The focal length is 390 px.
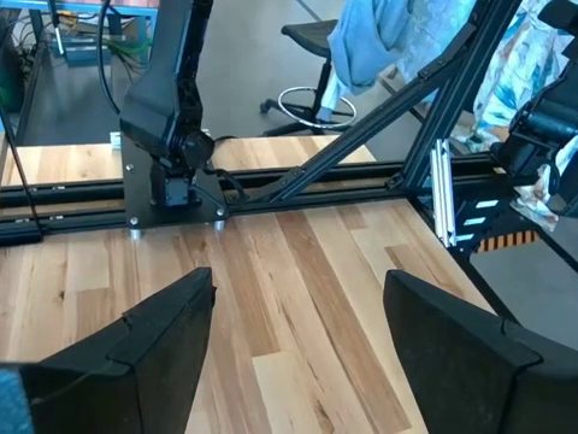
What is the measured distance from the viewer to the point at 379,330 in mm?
444

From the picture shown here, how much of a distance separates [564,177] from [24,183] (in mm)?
2689

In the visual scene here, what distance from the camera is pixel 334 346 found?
0.42m

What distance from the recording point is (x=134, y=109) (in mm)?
416

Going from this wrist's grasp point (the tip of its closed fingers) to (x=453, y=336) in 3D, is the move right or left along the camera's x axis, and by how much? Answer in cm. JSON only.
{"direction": "right", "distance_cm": 2.7}

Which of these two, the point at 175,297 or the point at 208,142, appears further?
the point at 208,142

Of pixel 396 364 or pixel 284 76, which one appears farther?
pixel 284 76

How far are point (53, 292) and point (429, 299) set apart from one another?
0.43 metres

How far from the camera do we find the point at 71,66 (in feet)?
7.41

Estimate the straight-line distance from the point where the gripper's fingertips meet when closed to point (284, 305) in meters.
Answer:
0.35

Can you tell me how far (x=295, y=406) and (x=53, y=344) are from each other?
0.24 m

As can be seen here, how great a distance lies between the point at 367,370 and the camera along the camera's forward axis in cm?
40.7

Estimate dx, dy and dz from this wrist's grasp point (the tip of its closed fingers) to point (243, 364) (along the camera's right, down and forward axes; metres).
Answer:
(-0.050, 0.127, 0.276)

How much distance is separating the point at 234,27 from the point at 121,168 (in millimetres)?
2931

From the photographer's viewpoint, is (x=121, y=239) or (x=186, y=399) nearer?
(x=186, y=399)

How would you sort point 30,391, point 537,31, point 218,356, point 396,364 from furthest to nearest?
point 537,31 → point 396,364 → point 218,356 → point 30,391

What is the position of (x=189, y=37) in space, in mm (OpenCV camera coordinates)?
(-97, -174, 376)

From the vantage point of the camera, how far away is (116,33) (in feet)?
7.69

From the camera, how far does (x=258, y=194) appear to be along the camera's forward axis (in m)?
0.54

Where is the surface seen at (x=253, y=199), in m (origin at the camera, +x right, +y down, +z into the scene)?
(-0.049, -0.024, 0.533)

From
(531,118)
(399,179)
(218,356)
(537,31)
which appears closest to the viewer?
(218,356)

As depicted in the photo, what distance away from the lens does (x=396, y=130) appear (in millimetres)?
2014

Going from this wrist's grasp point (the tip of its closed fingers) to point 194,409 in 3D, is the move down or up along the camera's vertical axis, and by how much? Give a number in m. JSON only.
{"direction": "down", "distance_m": 0.154}

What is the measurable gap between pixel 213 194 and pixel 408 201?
0.31 meters

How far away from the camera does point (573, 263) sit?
1969 mm

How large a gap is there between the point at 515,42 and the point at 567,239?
4.342ft

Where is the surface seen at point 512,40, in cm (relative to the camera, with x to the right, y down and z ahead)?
(144.6, -114.4, 258.6)
